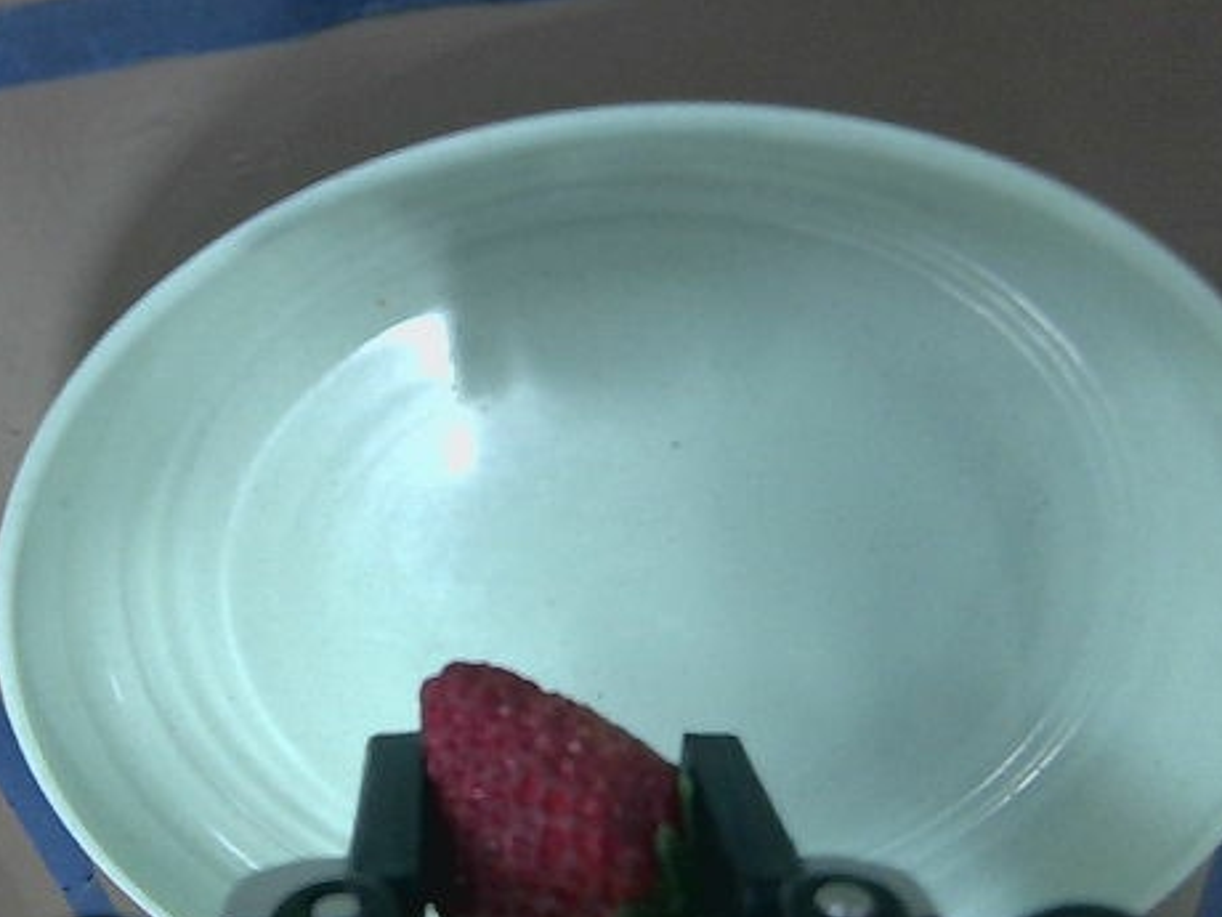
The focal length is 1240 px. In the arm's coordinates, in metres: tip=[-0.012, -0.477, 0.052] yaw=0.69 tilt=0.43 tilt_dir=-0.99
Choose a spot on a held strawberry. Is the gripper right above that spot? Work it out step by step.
Held strawberry: at (535, 857)
Where the gripper would land: (558, 802)
Gap right in the image ≈ -0.003 m
Gap up in the image ≈ 0.014 m (measured in the arm's xy plane; from this camera angle, the point appears below the landing spot)
Image right, in the arm's axes = (cos(yaw), sin(yaw)) = (cos(0.69), sin(0.69)) = (0.771, 0.637)
Image up, in the arm's axes = (-sin(yaw), cos(yaw)) = (-0.637, 0.771)
Move = gap right × image right + gap up × image up = -0.003 × (0.771, 0.637) + 0.014 × (-0.637, 0.771) = (-0.011, 0.009) m
Goal = tip + move = (-0.012, -0.477) + (-0.011, 0.009) = (-0.023, -0.468) m
Length of the move = √((-0.011)² + 0.009²) = 0.014 m
Lined up (within 0.02 m)? 0.014 < 0.02, so yes
